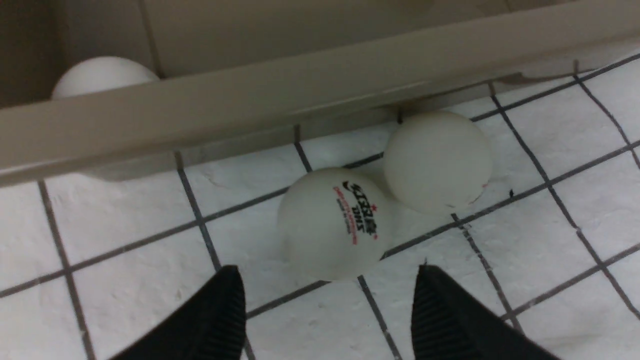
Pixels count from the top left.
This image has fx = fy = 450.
<question>The white ball at <438, 163> width?</question>
<answer>roughly 3.9 cm</answer>
<question>Let me know the depth of the white ball at <438, 163>.</question>
<answer>roughly 16.0 cm</answer>
